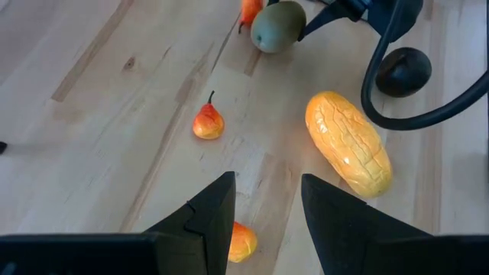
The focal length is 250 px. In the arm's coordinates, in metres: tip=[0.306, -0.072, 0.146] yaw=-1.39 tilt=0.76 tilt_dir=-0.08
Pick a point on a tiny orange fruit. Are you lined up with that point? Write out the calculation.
Tiny orange fruit: pixel (241, 241)
Where the gripper would land if lowered vertically: (223, 213)
Gap right in the picture ≈ 0.012 m
Gap up in the picture ≈ -0.024 m
Picture right, in the arm's axes = (cos(yaw), sin(yaw)) = (cos(-1.39), sin(-1.39)) = (0.180, -0.984)
Picture up, in the arm's axes = (-sin(yaw), cos(yaw)) = (0.984, 0.180)
Move = gap right · picture right + gap up · picture up = 0.012 · (0.180, -0.984) + (-0.024) · (0.984, 0.180) = (-0.021, -0.016) m
New position = tip + move = (0.306, -0.072) + (-0.021, -0.016) = (0.285, -0.088) m
Distance to move = √((-0.021)² + (-0.016)²) = 0.026 m
Lined up (within 0.02 m)? 0.026 ≥ 0.02, so no
